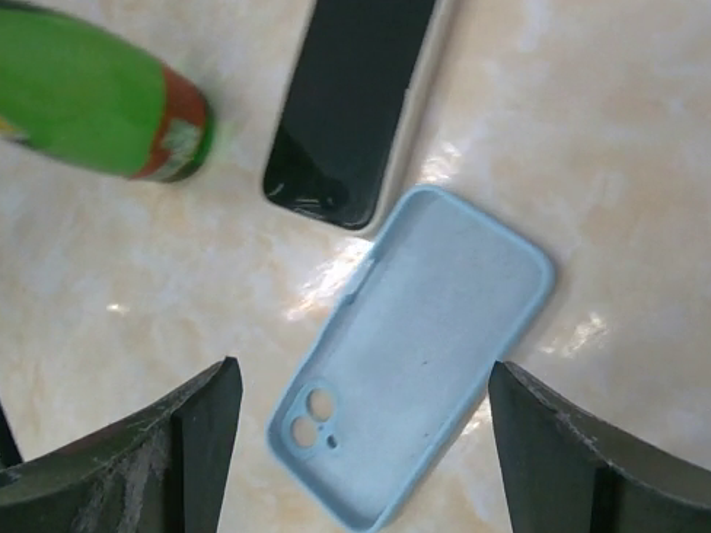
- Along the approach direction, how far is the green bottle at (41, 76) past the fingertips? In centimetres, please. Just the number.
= 14.6
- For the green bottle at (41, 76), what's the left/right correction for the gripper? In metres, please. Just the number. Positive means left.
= 0.139
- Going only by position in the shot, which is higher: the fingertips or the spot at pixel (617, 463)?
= the fingertips
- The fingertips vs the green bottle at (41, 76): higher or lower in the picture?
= lower
